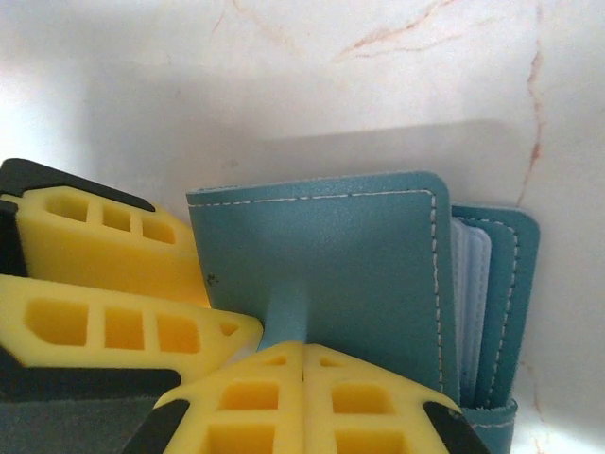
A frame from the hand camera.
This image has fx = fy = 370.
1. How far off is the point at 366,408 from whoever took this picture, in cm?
Depth: 7.2 centimetres.
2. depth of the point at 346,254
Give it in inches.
3.2 inches from the camera.
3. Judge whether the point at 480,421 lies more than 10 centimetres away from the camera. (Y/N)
N.
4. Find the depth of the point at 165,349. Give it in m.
Close to 0.083 metres.
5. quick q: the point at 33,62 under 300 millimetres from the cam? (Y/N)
Y.
